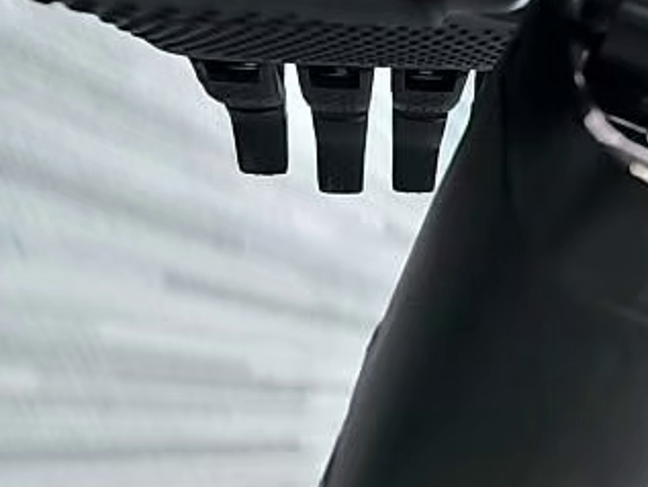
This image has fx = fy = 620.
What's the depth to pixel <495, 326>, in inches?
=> about 2.5 in
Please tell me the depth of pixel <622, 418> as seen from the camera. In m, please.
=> about 0.064 m
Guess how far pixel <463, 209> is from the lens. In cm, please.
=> about 6.6 cm
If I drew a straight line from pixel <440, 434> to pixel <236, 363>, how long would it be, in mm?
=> about 1004 mm
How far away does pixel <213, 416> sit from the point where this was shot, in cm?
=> about 101.8 cm
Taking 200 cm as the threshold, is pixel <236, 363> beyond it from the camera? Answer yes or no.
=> no
